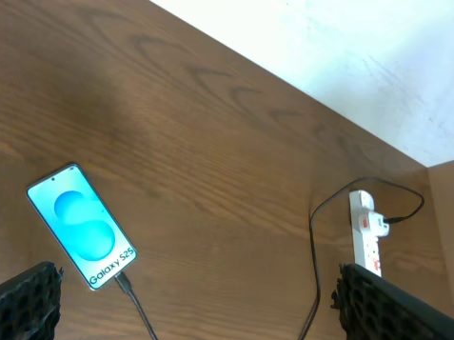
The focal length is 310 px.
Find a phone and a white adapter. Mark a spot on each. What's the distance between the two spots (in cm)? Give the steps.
Phone: pixel (84, 227), depth ~ 37.7 cm
White adapter: pixel (369, 228), depth ~ 63.9 cm
Gap in the image plane ~ 49.9 cm
Depth gap = 63.9 - 37.7 = 26.2 cm
Straight-line distance = sqrt(gap in the image plane**2 + depth gap**2) = sqrt(49.9**2 + 26.2**2) = 56.4 cm
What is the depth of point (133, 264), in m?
0.407
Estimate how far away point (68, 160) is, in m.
0.398
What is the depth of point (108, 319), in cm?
37.3
